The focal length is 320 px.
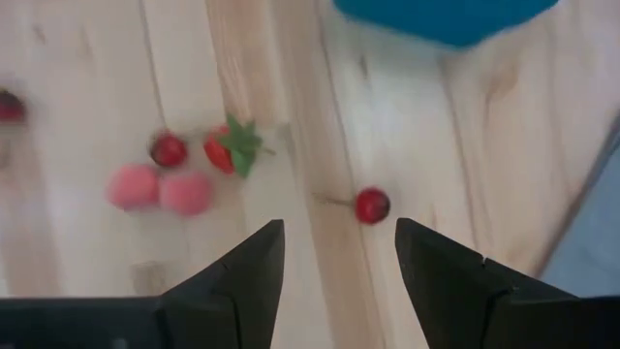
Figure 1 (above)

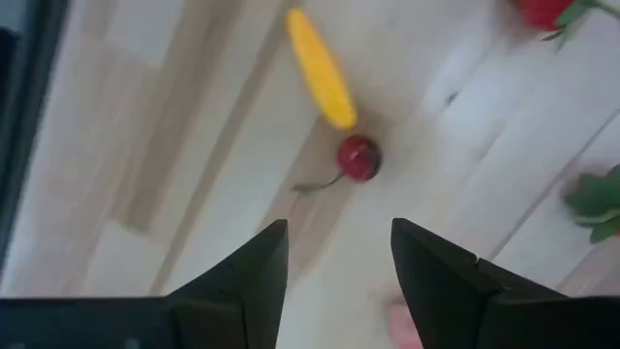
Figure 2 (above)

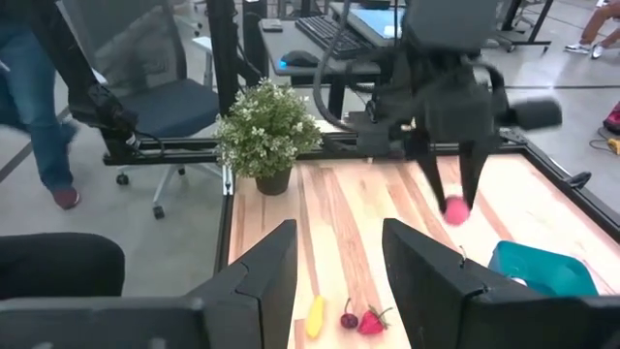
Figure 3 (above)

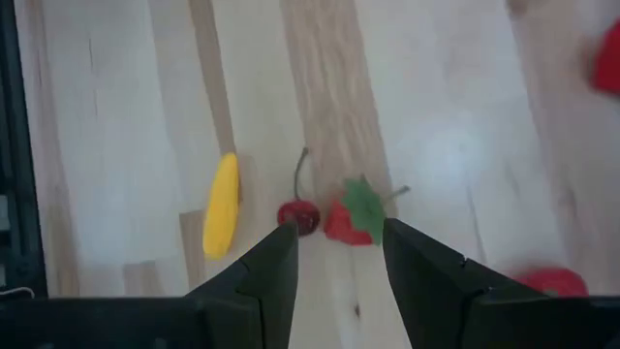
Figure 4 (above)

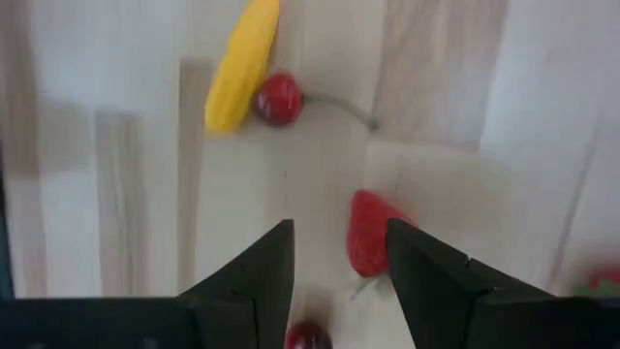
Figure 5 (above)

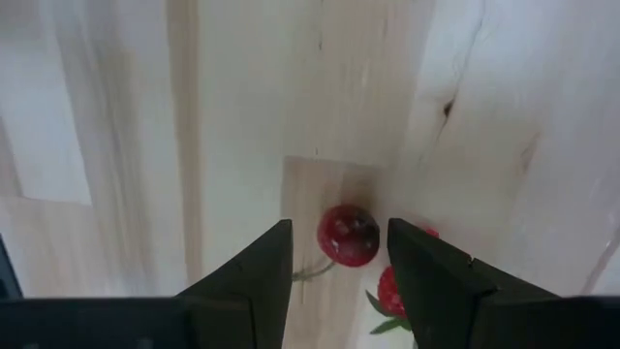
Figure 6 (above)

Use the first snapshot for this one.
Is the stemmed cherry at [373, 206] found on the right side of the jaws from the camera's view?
Yep
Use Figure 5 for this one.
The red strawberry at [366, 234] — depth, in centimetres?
Approximately 13 cm
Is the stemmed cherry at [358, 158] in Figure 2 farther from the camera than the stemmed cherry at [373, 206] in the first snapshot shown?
Nope
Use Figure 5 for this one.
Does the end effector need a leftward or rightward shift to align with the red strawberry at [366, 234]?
Right
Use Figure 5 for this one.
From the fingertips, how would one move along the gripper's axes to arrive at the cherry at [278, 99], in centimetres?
2 cm to the left, 4 cm up and 4 cm forward
